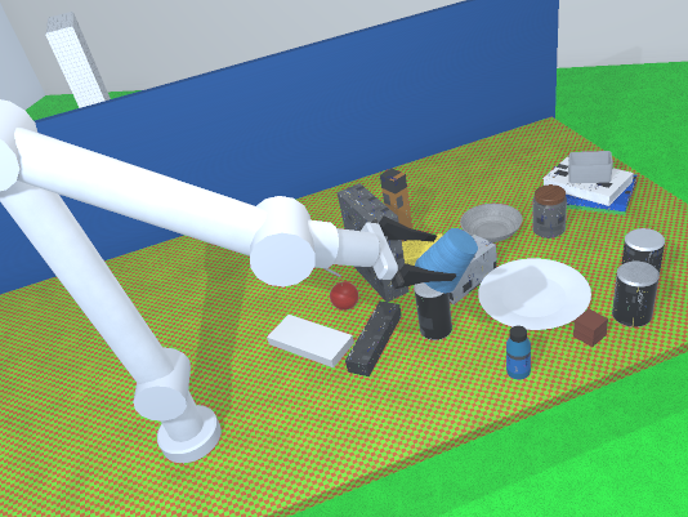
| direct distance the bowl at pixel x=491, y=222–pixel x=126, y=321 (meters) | 0.92 |
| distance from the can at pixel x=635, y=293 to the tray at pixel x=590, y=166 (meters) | 0.45 |
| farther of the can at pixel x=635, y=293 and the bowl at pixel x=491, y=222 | bowl |
